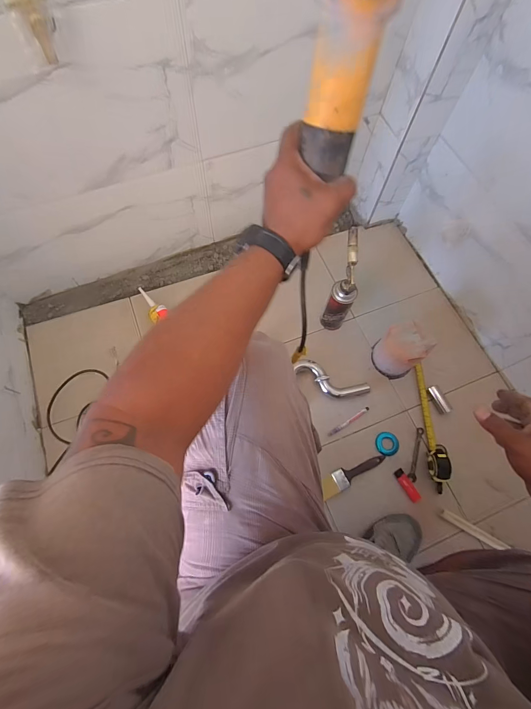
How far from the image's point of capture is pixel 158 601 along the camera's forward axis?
0.180m

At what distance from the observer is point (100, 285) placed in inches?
40.31

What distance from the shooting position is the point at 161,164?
77.6 centimetres

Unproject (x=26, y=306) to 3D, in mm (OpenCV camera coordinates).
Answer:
(-688, -139, 968)

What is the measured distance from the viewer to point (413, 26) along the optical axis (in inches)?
28.46

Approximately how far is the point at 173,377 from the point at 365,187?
103.9 cm

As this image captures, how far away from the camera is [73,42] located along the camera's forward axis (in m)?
0.541

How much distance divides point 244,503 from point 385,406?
0.617 metres

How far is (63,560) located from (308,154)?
0.378 meters

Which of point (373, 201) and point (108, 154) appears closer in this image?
point (108, 154)

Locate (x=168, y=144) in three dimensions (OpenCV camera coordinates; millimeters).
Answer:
(-215, -462, 742)

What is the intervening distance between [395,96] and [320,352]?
0.674 meters

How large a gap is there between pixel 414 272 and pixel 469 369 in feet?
1.109

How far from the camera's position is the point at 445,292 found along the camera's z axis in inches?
41.22

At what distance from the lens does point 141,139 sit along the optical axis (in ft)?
2.358

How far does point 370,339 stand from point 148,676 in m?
0.927

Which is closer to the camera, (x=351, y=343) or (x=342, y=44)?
(x=342, y=44)

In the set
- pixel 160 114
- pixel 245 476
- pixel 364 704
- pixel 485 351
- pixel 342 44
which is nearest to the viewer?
pixel 364 704

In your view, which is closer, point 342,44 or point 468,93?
point 342,44

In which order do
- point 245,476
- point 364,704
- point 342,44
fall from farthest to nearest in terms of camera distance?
point 245,476, point 342,44, point 364,704

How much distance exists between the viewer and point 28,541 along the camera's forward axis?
170 mm

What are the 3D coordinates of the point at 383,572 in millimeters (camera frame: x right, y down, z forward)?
(112, 207, 318)

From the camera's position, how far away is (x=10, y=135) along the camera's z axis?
637mm
